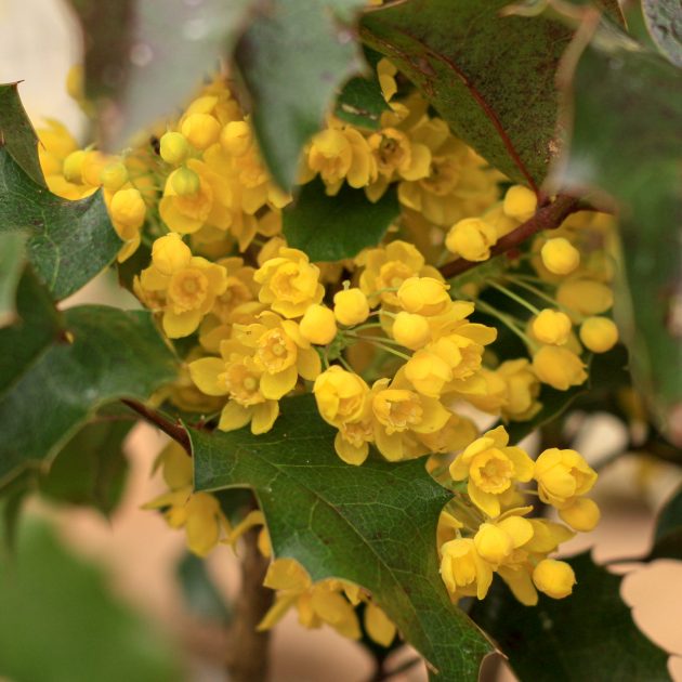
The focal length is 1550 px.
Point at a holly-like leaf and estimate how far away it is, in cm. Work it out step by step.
Position in the image: (337, 221)
Opposite edges: (284, 227), (397, 213)
Span in the image = √((397 − 284)² + (227 − 213)²) = 114 px
Physical span ≈ 1.5 cm
Depth = focal length × physical span / span in the image = 1550 × 1.5 / 114 = 20.4 cm
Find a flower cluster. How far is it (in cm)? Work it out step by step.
Position in the image: (364, 324)
Opposite edges: (48, 125), (598, 519)
Span in the image = √((598 − 48)² + (519 − 125)²) = 677 px
Physical span ≈ 8.6 cm
Depth = focal length × physical span / span in the image = 1550 × 8.6 / 677 = 19.7 cm
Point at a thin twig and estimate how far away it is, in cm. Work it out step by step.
Position in the image: (522, 232)
Opposite edges: (444, 276), (579, 200)
Span in the image = √((579 − 444)² + (276 − 200)²) = 155 px
Physical span ≈ 1.9 cm
Depth = focal length × physical span / span in the image = 1550 × 1.9 / 155 = 19.0 cm
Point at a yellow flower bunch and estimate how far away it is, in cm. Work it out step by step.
Position in the image: (506, 524)
Opposite edges: (473, 595), (551, 448)
Span in the image = √((551 − 473)² + (595 − 448)²) = 166 px
Physical span ≈ 2.1 cm
Depth = focal length × physical span / span in the image = 1550 × 2.1 / 166 = 19.6 cm
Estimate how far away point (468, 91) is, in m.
0.19
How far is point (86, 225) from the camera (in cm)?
18.9
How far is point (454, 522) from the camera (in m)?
0.20
